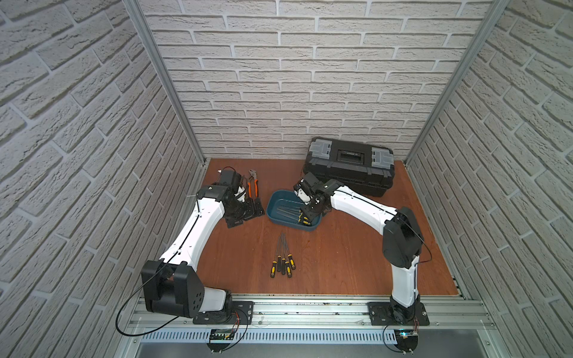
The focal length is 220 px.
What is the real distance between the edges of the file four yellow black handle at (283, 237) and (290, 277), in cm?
16.2
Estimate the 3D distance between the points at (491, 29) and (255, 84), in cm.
87.5
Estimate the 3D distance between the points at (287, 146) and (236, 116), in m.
0.310
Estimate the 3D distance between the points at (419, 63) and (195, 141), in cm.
109.7
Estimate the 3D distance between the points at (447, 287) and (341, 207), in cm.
58.7
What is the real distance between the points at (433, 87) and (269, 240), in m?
0.975
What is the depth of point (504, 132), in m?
0.692
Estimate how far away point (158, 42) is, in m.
0.807
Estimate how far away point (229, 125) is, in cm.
109.8
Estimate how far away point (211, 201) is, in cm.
54.5
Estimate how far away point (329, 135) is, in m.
1.144
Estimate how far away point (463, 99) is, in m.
0.870
